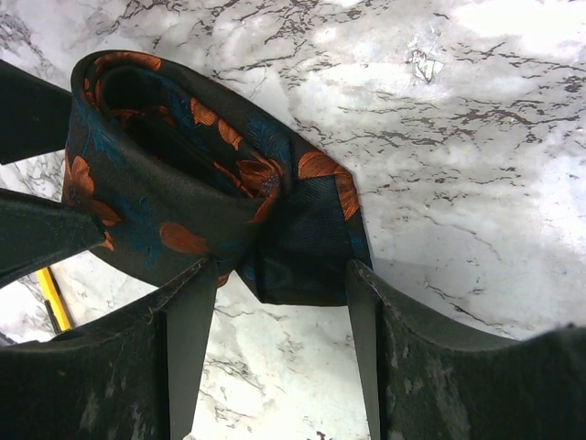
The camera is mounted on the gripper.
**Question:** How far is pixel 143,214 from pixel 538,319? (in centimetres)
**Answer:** 14.9 centimetres

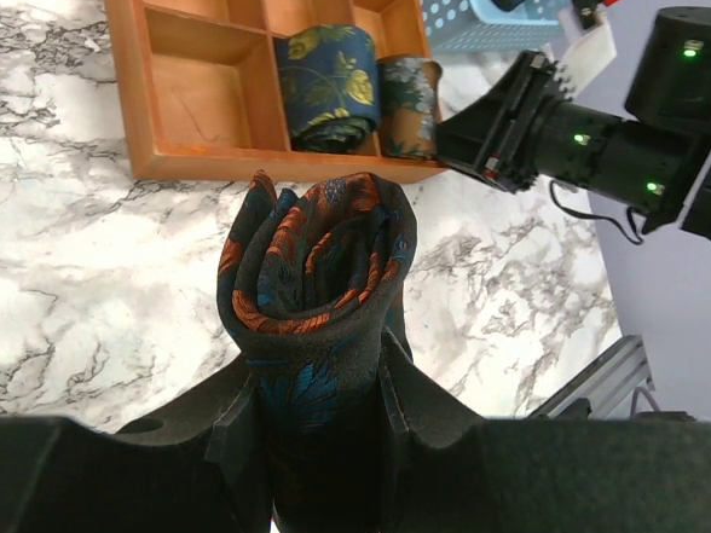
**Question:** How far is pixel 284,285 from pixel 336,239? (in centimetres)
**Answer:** 1.9 centimetres

